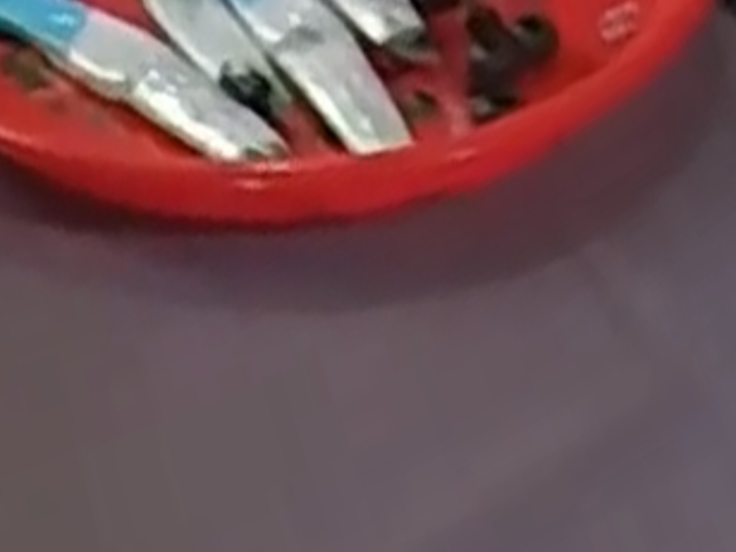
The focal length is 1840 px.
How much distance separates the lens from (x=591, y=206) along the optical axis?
490mm

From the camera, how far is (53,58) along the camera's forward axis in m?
0.554

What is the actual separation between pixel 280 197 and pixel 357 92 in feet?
0.189

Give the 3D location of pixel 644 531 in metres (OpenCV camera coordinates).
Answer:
(0.059, 0.055, 0.412)

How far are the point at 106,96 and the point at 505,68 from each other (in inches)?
4.60

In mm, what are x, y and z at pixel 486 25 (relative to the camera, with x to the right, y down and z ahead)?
(35, -75, 558)

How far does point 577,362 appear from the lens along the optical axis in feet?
1.471

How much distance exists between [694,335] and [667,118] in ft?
0.284

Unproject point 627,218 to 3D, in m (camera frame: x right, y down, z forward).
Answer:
(0.067, -0.015, 0.490)

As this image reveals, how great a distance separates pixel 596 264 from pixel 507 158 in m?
0.046

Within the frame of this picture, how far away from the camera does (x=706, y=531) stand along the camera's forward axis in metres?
0.412

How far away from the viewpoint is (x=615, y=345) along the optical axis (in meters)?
0.451

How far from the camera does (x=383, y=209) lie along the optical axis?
1.608 ft

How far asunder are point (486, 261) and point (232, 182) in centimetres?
6.8

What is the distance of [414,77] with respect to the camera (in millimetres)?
546

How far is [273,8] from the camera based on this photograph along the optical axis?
554 mm

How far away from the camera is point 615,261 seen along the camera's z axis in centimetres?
47.4

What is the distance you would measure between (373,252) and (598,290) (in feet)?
0.189
